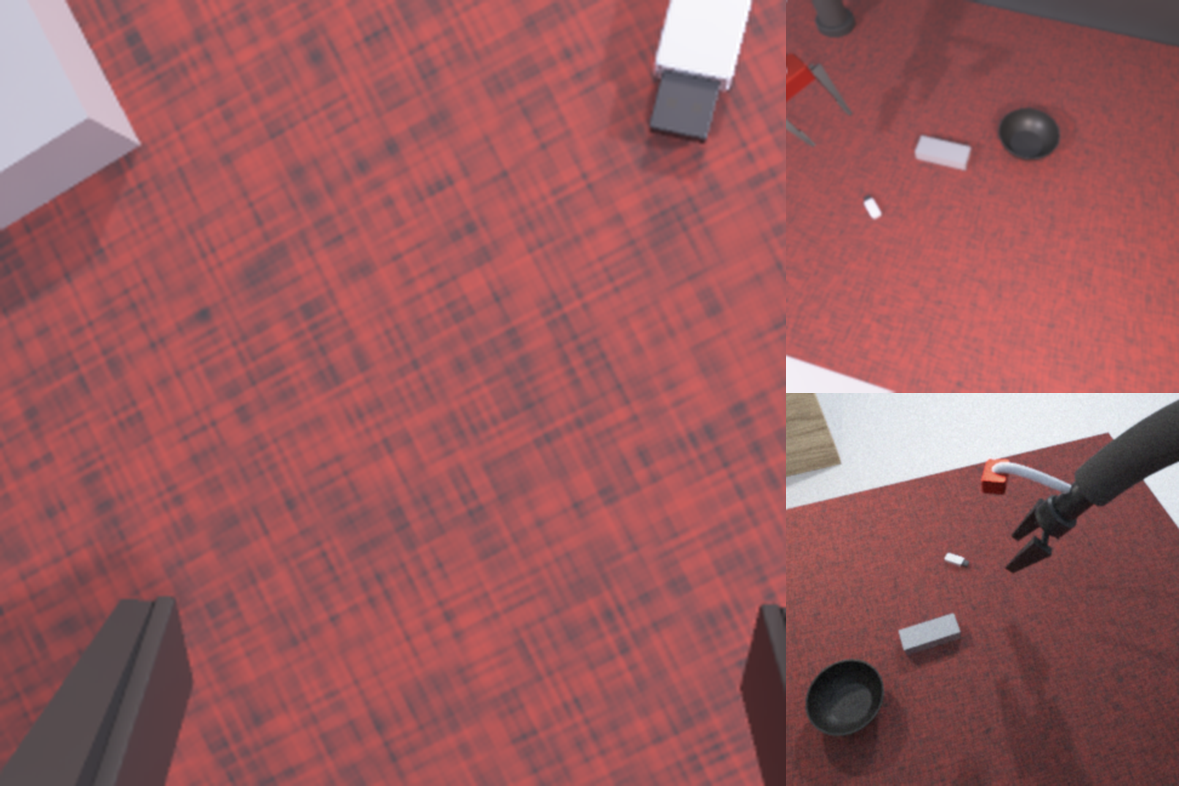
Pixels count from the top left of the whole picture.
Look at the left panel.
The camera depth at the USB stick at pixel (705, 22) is 20.8 centimetres.
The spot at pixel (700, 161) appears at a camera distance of 21.6 centimetres.
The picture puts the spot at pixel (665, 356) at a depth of 21.7 centimetres.
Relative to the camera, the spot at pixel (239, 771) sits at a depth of 23.8 centimetres.
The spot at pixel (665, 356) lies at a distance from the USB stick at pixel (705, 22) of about 6.7 centimetres.
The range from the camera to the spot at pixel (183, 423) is 24.1 centimetres.
